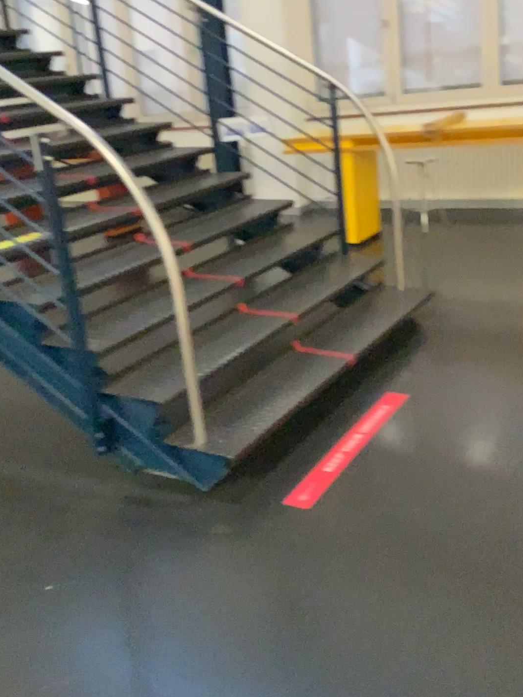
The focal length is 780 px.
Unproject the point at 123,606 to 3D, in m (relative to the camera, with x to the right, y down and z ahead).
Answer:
(-0.41, 0.77, 2.37)

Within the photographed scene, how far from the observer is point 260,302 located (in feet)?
13.0

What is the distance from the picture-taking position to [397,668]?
6.71ft

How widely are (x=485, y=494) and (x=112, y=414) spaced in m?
1.42

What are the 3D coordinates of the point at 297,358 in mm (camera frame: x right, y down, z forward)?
(165, 44, 3620)

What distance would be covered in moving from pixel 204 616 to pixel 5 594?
0.67 metres

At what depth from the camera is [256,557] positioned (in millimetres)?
2527

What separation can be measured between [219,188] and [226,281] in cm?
91

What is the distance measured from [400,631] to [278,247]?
2.68 meters

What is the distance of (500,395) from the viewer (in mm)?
3447

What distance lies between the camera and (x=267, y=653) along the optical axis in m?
2.14

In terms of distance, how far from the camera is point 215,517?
9.09 feet

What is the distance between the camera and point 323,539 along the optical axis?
8.48 feet

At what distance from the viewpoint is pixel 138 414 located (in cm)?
302

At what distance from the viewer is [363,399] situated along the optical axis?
140 inches

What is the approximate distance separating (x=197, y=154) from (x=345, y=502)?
8.95 feet

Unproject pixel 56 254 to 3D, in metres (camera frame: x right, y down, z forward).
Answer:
(-0.78, -0.35, 2.90)

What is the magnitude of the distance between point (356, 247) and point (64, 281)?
2345mm
